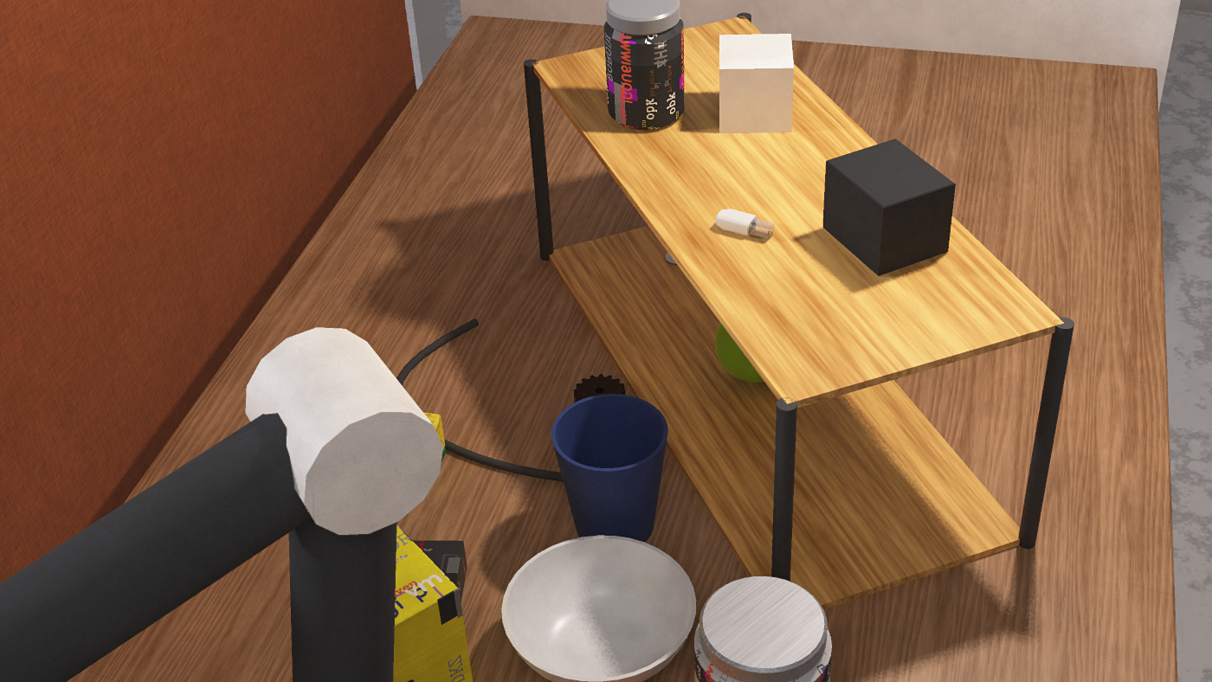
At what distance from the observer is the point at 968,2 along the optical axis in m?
1.717

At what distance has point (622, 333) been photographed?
4.483ft

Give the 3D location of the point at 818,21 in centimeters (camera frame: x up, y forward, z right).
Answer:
(36.5, 177.6, 24.3)

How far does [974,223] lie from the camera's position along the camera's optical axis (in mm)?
1487

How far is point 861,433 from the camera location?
124.9cm

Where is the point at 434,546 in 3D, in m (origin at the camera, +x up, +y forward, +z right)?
(-0.150, 1.138, -0.126)

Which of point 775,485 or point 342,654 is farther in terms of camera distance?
point 775,485

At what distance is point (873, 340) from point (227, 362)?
61.7cm

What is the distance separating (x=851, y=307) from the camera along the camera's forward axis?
1052mm

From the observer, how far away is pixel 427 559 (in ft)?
3.261

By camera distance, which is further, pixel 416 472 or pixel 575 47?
pixel 575 47

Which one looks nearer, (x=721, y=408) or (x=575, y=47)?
(x=721, y=408)

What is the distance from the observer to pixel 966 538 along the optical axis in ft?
3.780

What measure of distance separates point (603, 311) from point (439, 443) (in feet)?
2.096

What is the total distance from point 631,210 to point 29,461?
0.606 metres

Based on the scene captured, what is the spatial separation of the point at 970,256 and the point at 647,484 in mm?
281

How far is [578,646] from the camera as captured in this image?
1.089 metres
